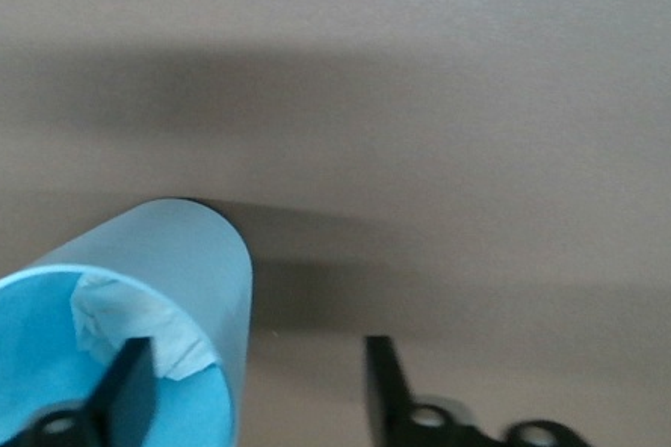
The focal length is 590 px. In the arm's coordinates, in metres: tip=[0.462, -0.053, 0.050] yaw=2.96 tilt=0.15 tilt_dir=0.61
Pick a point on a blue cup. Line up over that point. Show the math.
Blue cup: at (14, 360)
Where the gripper would land: (285, 270)
Offset right in the picture: about -0.078 m
Offset up in the picture: about -0.009 m
Picture right, in the arm's axes = (cos(yaw), sin(yaw)) = (cos(2.96), sin(2.96)) = (-0.984, 0.181)
Picture up, in the arm's axes = (-sin(yaw), cos(yaw)) = (-0.181, -0.984)
Move = offset right * picture right + offset up * picture up = -0.078 * (-0.984, 0.181) + (-0.009) * (-0.181, -0.984) = (0.078, -0.005) m
Target = tip + move = (0.462, -0.053) + (0.078, -0.005) = (0.540, -0.058) m
Distance to move = sqrt(0.078^2 + (-0.005)^2) = 0.078 m
Lined up before the move (within 0.02 m)? 0.078 >= 0.02, so no
